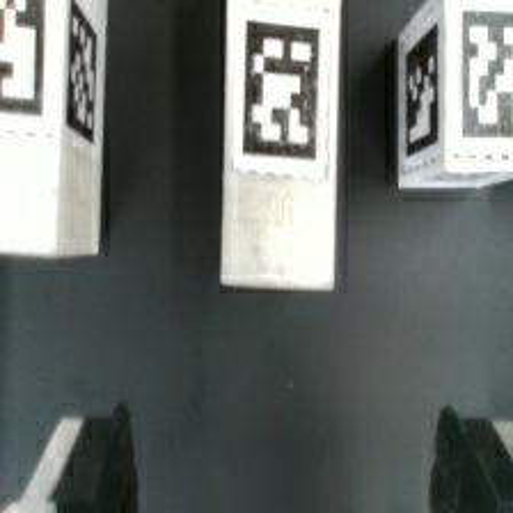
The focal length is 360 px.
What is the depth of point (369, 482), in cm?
12.9
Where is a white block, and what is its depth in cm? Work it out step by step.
Position in the image: (282, 56)
Edge pixels: (226, 142), (338, 145)
Size in the image = √((338 - 226)² + (145 - 142)²) = 112 px
Actual size ≈ 3.0 cm
Distance = focal length · actual size / size in the image = 360 · 3.0 / 112 = 9.6 cm
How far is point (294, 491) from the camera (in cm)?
12.7
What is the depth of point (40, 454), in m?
0.121
